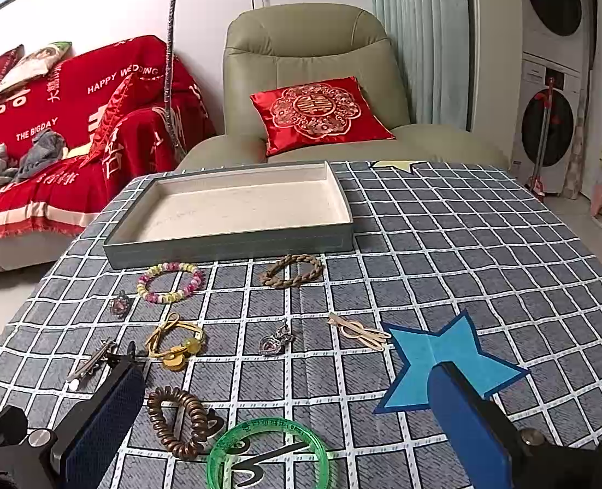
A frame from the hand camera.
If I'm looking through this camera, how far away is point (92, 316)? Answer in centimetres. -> The depth is 29.8 cm.
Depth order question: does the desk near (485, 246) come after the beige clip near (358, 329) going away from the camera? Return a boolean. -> True
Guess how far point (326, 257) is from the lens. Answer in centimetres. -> Its depth is about 36.8 cm.
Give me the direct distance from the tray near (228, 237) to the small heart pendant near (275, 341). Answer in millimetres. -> 134 mm
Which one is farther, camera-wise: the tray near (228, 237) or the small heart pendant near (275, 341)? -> Looks like the tray.
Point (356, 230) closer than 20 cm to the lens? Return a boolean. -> False
